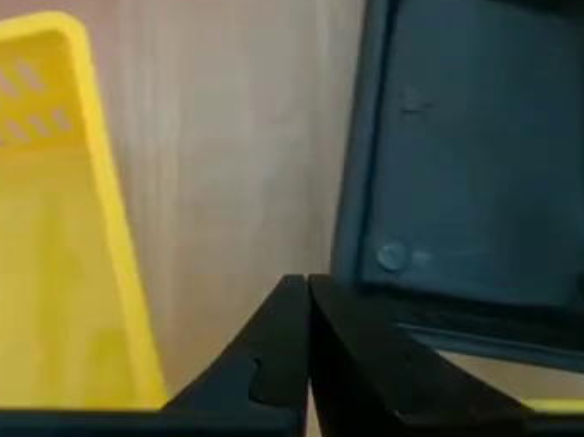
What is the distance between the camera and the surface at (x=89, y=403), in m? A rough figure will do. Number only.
0.16
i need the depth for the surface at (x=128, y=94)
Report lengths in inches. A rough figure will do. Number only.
7
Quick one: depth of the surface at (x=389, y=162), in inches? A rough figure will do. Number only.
7
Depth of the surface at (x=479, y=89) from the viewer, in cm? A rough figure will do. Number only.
18
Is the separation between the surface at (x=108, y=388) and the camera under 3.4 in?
No
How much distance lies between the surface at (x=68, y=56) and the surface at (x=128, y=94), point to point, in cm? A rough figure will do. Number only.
5
